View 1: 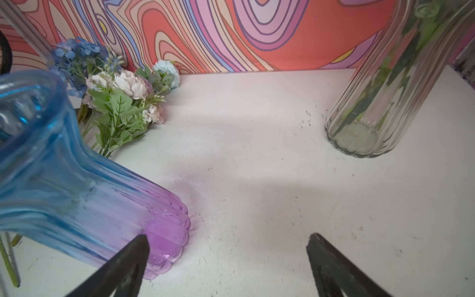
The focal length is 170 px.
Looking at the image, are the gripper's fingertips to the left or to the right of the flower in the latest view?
right
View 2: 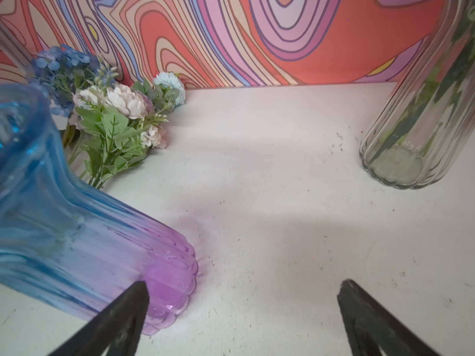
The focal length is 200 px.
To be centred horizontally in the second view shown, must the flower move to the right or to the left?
right
